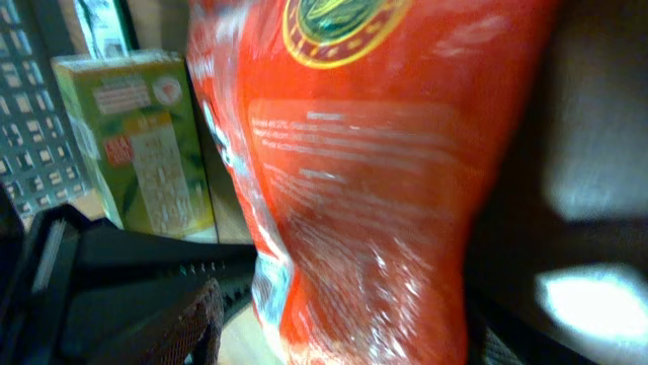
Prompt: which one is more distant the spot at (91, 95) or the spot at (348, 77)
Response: the spot at (91, 95)

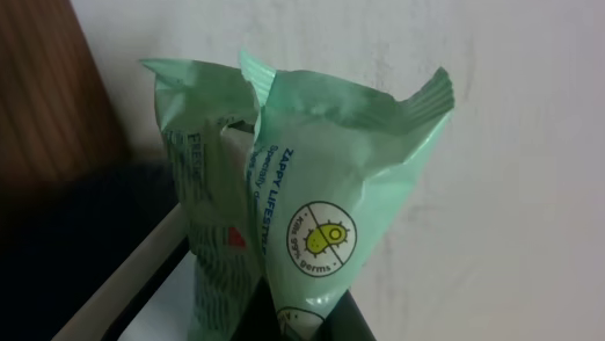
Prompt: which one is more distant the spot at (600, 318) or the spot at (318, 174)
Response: the spot at (600, 318)

